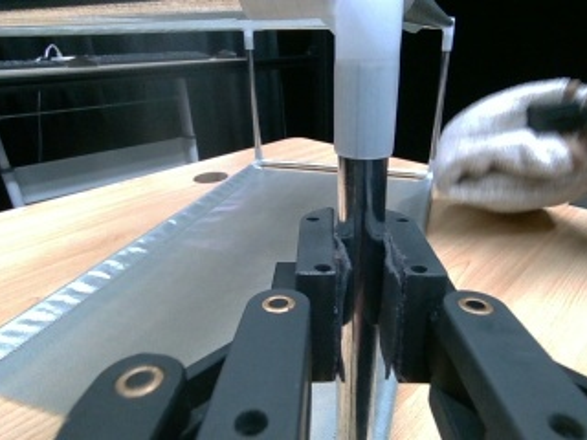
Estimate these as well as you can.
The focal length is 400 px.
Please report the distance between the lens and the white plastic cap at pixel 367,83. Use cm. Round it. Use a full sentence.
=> The camera is separated from the white plastic cap at pixel 367,83 by 8 centimeters.
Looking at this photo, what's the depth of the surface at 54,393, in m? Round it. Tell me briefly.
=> The depth of the surface at 54,393 is 0.24 meters.
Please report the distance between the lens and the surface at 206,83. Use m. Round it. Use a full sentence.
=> The surface at 206,83 lies at roughly 2.07 meters from the camera.
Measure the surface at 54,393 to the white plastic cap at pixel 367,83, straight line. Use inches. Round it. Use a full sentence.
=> Taking depth into account, the surface at 54,393 and the white plastic cap at pixel 367,83 are 10 inches apart.
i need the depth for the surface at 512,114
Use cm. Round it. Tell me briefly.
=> The surface at 512,114 sits 34 centimeters from the camera.
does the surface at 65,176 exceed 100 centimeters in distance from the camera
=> yes
